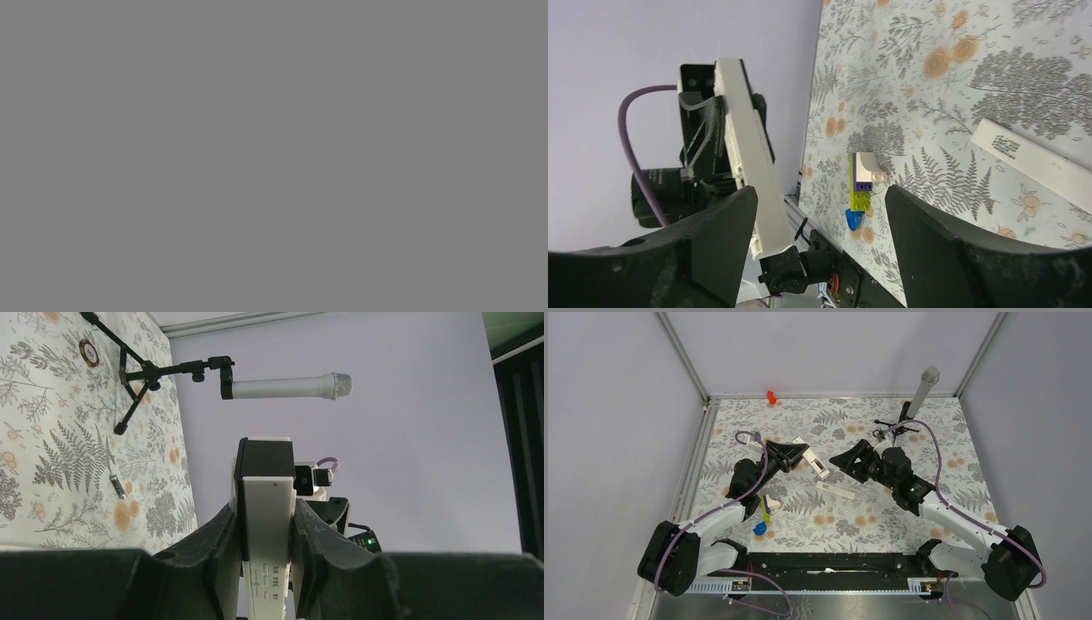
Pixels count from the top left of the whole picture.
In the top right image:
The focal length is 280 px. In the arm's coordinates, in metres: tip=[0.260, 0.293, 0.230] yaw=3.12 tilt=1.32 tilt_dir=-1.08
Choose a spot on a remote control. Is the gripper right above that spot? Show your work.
Remote control: at (1039, 161)
Spot straight below the gripper: (1041, 191)
Gap right in the picture ≈ 0.002 m
Gap up in the picture ≈ 0.026 m
Picture right, in the arm's axes = (cos(yaw), sin(yaw)) = (cos(3.12), sin(3.12)) = (-1.000, 0.022)
Picture up, in the arm's axes = (-sin(yaw), cos(yaw)) = (-0.022, -1.000)
Move = gap right × picture right + gap up × picture up = 0.002 × (-1.000, 0.022) + 0.026 × (-0.022, -1.000) = (-0.003, -0.026) m
Target = tip + move = (0.260, 0.293) + (-0.003, -0.026) = (0.257, 0.267) m
Distance to move = √((-0.003)² + (-0.026)²) = 0.026 m
Lined up (within 0.02 m)? 0.026 ≥ 0.02, so no
